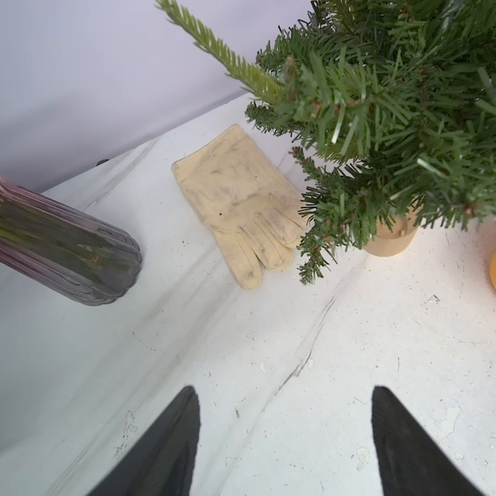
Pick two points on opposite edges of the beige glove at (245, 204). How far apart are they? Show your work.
Physical size ≈ 12.8 cm
Endpoints: (209, 227), (286, 180)
Size in the image = √((286 - 209)² + (227 - 180)²) = 90 px
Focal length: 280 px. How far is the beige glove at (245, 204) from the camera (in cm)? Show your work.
Depth = focal length × physical size / size in the image = 280 × 12.8 / 90 = 39.8 cm
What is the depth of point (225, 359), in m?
0.334
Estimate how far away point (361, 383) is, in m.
0.300
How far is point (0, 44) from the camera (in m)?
0.353
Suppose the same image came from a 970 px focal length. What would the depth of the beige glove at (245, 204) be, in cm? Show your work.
Depth = focal length × physical size / size in the image = 970 × 12.8 / 90 = 138.0 cm
